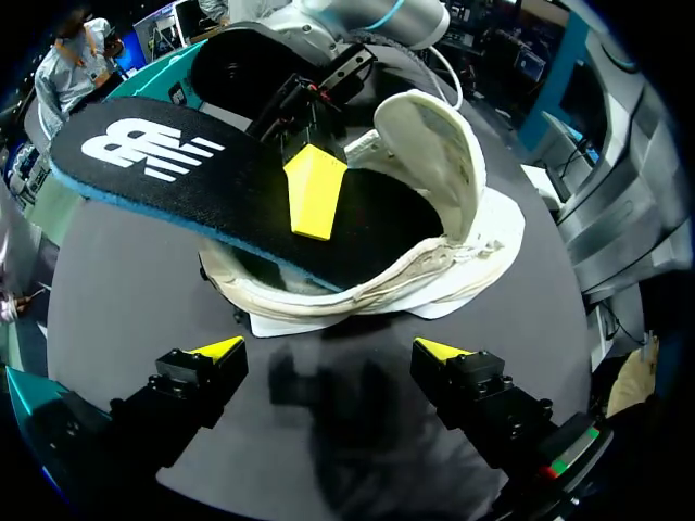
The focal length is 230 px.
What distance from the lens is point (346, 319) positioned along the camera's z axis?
191 mm

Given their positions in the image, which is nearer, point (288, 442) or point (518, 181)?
point (288, 442)

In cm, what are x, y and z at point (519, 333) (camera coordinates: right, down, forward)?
(19.4, 8.0, 18.3)

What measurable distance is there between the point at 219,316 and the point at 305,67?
212 millimetres

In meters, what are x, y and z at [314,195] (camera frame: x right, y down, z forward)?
(-0.011, -0.028, 0.097)

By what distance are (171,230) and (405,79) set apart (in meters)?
0.57

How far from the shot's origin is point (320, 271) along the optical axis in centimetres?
10.2

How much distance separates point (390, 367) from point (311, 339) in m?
0.07

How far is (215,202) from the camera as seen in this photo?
0.236 feet

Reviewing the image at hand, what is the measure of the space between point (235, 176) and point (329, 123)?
0.07 meters

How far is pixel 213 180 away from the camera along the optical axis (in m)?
0.07

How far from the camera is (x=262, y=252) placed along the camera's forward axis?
0.277 ft

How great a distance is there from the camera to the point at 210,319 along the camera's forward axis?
0.18 metres

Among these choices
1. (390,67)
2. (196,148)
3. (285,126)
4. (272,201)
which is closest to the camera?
(196,148)

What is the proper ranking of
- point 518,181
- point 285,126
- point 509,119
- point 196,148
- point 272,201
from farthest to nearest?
point 509,119
point 518,181
point 285,126
point 272,201
point 196,148

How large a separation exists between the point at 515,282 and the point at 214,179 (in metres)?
0.29

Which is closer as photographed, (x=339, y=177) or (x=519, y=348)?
(x=339, y=177)

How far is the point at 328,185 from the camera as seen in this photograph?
100mm

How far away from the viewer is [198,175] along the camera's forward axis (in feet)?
0.22

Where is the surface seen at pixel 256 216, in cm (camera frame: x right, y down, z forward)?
(-3.3, -1.7, 8.4)

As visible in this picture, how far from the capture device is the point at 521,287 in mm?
205

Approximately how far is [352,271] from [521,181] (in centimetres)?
36.7

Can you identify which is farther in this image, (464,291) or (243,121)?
(243,121)
